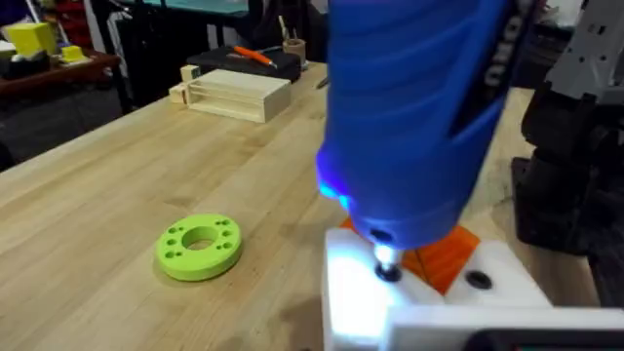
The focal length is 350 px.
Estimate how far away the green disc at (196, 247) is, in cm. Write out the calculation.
Physical size ≈ 8.8 cm
Opposite edges: (156, 247), (241, 247)
Apparent size = 241 − 156 = 85 px
Distance from the camera = focal length × physical size ÷ apparent size = 350 × 8.8 ÷ 85 = 36.2 cm
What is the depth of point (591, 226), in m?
0.410
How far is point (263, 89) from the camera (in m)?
0.683
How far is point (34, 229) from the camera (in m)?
0.422
